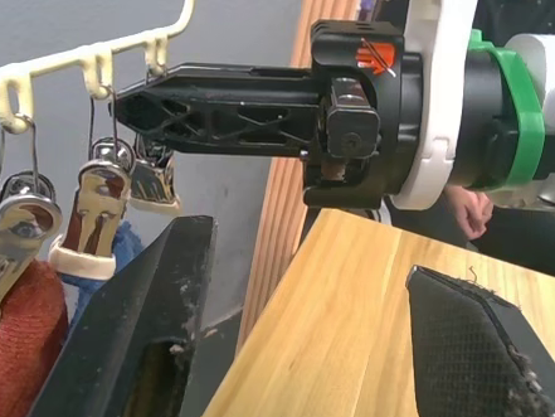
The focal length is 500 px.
Question: nearer the camera? the spot at (327, 221) or the spot at (500, 334)
Reply in plain English.
Answer: The spot at (500, 334) is the nearer one.

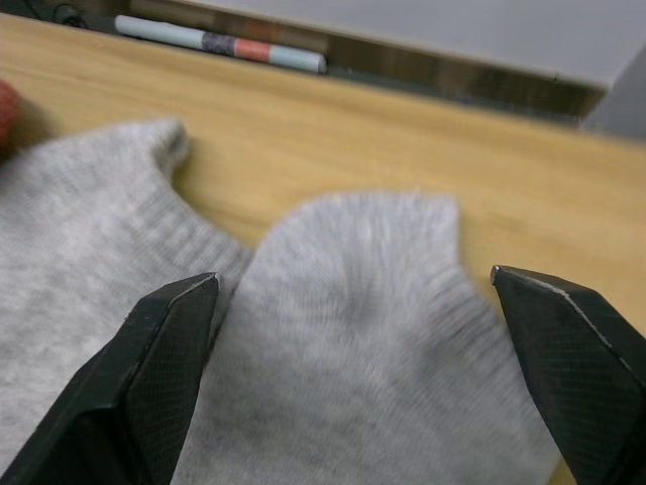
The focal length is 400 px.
Question: nearer the camera? the spot at (514, 328) or the spot at (163, 130)
Reply in plain English.
Answer: The spot at (514, 328) is the nearer one.

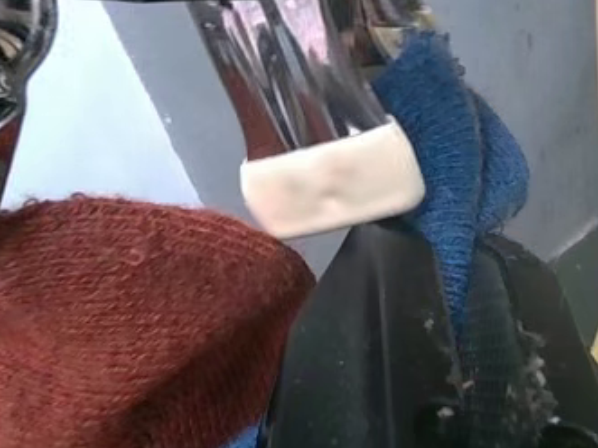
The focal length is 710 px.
Question: nearer the camera? the spot at (454, 374) or the blue sock at (457, 156)
Reply in plain English.
Answer: The spot at (454, 374) is the nearer one.

